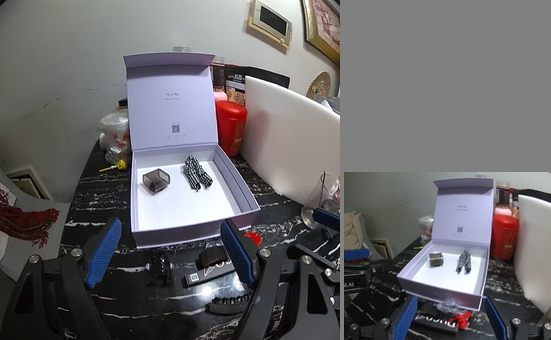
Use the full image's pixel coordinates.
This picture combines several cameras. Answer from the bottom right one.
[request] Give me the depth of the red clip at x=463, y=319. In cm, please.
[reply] 20.9 cm
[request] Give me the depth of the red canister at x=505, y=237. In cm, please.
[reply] 35.7 cm
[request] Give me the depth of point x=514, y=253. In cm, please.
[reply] 38.7 cm
